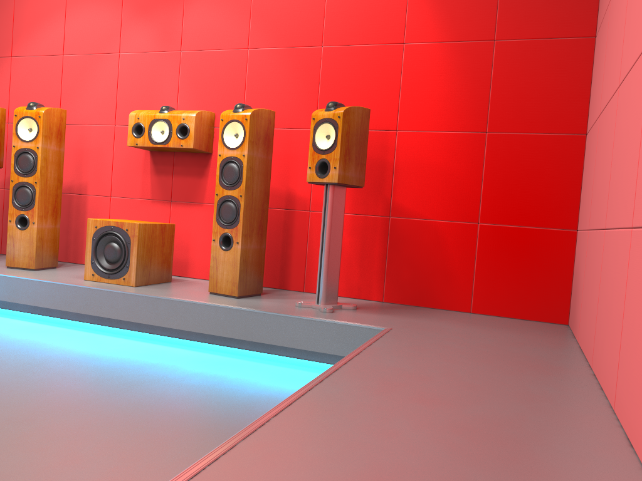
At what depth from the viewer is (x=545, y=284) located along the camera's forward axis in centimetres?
296

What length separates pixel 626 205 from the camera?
5.27 ft

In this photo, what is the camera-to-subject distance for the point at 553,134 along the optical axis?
2.93 m

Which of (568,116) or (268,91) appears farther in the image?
(268,91)

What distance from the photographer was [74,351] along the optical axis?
8.61ft

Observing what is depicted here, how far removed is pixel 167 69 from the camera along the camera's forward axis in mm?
3736

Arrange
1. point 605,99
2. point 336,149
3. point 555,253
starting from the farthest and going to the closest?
point 555,253, point 336,149, point 605,99

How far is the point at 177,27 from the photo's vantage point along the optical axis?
3706mm

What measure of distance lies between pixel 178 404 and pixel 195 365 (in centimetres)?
53

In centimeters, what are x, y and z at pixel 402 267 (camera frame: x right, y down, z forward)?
(47, 16, 321)

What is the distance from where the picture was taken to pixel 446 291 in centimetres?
313

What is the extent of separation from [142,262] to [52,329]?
0.58 metres

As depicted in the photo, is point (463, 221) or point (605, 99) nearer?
point (605, 99)

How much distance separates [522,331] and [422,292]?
0.66 m

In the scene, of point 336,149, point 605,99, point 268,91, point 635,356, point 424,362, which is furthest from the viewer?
point 268,91

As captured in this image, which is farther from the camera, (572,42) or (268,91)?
(268,91)

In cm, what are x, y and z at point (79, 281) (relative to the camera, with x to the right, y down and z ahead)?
(-137, 23, 316)

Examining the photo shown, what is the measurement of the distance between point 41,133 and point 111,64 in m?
0.78

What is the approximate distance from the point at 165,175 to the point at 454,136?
1.91 meters

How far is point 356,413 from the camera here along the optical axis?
134 cm

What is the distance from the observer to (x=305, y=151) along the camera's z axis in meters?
3.40

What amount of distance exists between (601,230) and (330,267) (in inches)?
50.5

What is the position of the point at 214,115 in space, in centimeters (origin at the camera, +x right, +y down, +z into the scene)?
(-69, -81, 360)
